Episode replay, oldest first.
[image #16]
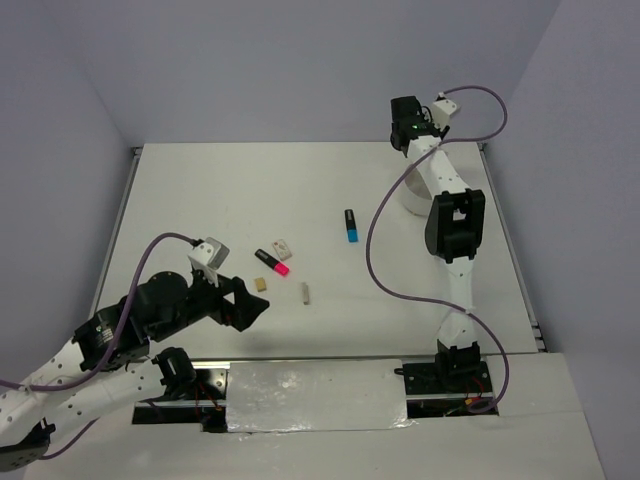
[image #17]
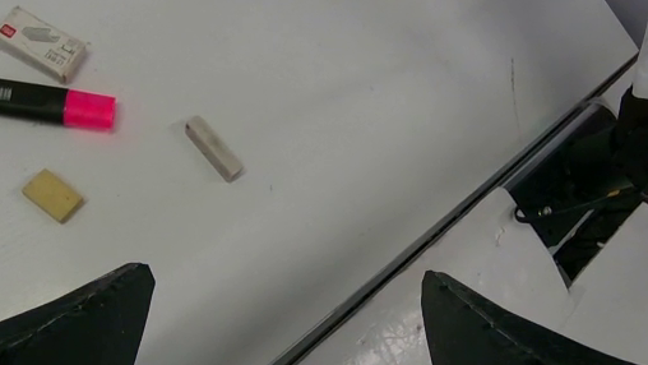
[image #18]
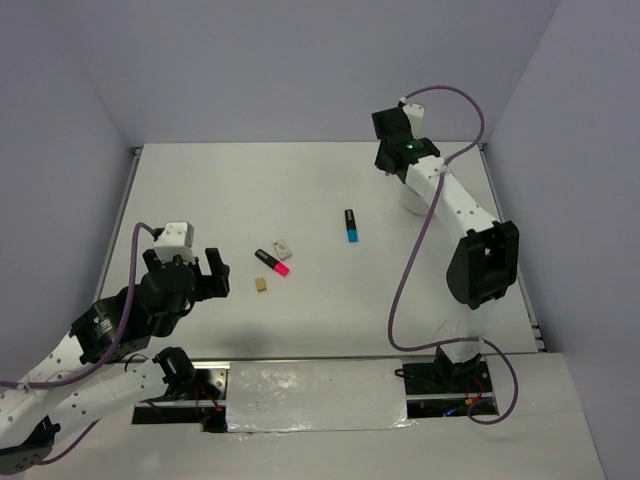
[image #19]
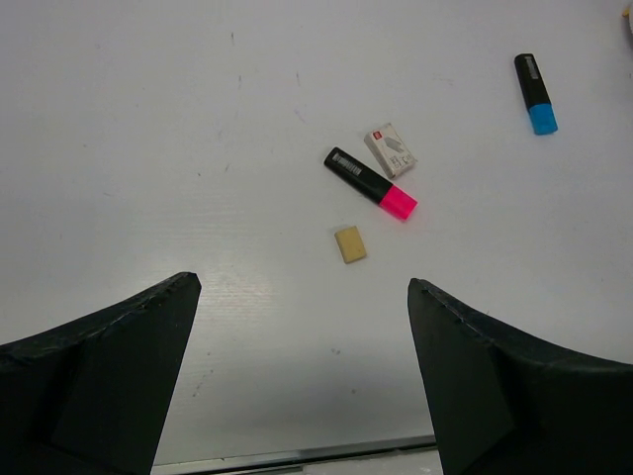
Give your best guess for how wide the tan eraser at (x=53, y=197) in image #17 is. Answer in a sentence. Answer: The breadth of the tan eraser at (x=53, y=197) in image #17 is about 2.3 cm.
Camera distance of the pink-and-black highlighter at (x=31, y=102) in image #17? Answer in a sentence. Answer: The pink-and-black highlighter at (x=31, y=102) in image #17 has a depth from the camera of 34.1 cm.
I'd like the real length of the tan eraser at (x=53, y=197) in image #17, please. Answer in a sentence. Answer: Based on the photo, the length of the tan eraser at (x=53, y=197) in image #17 is estimated at 3.6 cm.
